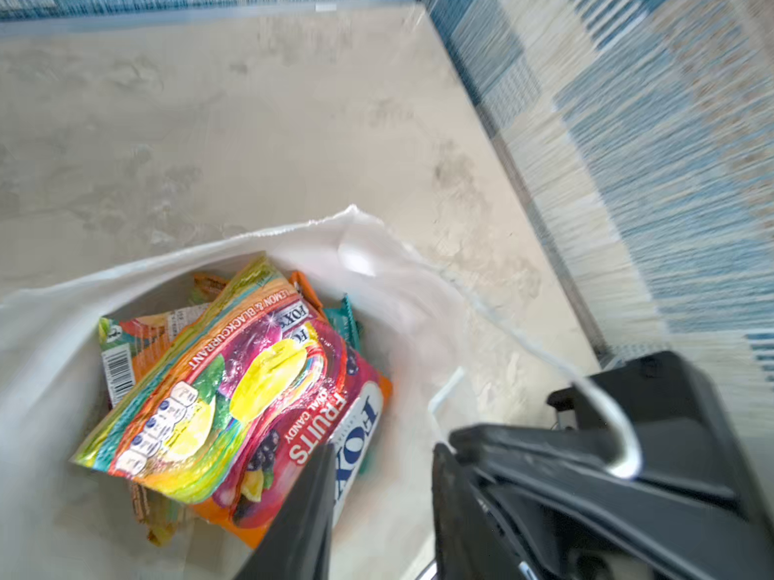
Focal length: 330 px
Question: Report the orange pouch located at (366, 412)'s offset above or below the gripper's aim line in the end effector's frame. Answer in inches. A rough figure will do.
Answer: down 4 inches

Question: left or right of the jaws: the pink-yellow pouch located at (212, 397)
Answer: left

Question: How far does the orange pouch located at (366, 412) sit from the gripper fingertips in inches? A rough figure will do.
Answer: 5 inches

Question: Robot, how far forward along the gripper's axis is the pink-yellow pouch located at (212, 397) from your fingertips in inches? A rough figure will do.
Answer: 3 inches

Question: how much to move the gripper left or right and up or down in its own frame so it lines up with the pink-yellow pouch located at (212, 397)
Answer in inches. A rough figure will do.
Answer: left 4 inches and down 2 inches

